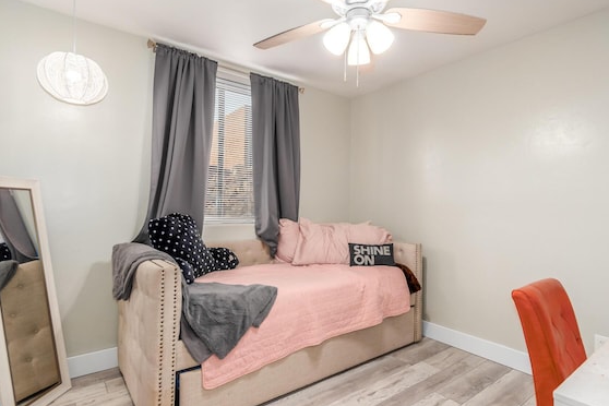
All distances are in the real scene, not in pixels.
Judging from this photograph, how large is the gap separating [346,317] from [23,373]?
6.18ft

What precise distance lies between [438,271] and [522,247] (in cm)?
74

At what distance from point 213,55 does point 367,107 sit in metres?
1.72

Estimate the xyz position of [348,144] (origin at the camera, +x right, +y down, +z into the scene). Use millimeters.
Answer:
(520, -681, 3915)

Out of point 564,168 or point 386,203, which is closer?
point 564,168

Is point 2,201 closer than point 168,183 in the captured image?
Yes

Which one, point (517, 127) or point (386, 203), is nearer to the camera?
point (517, 127)

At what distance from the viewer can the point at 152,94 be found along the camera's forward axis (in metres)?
2.63

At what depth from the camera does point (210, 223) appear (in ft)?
9.62

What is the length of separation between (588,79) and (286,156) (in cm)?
233

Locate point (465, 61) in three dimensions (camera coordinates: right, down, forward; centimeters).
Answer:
(136, -119, 281)

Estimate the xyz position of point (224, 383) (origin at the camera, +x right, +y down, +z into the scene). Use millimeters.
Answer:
(-420, 949, 1770)

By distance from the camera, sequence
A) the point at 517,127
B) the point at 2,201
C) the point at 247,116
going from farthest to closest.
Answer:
1. the point at 247,116
2. the point at 517,127
3. the point at 2,201

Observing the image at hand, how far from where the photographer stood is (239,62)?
9.81 ft

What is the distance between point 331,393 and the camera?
2.09m

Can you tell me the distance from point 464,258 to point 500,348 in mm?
719

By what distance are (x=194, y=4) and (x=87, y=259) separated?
1837 millimetres

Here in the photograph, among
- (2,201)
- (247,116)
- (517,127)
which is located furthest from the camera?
(247,116)

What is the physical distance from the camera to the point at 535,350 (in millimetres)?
995

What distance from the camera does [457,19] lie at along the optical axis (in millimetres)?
1594

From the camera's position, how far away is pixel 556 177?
7.43 feet

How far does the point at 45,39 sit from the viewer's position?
224 centimetres

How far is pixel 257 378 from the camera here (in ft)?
6.26
